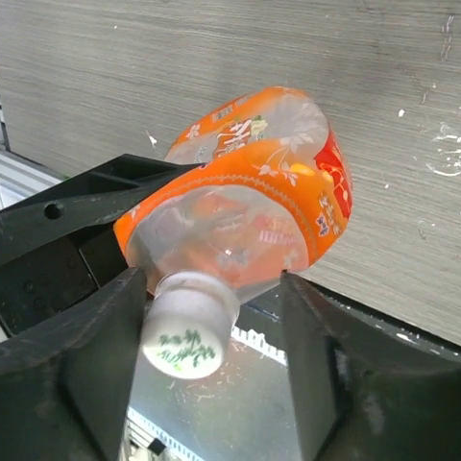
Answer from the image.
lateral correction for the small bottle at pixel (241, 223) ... Right
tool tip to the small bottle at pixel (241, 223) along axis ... 2.6 centimetres
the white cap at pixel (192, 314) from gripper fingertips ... 2.0 centimetres
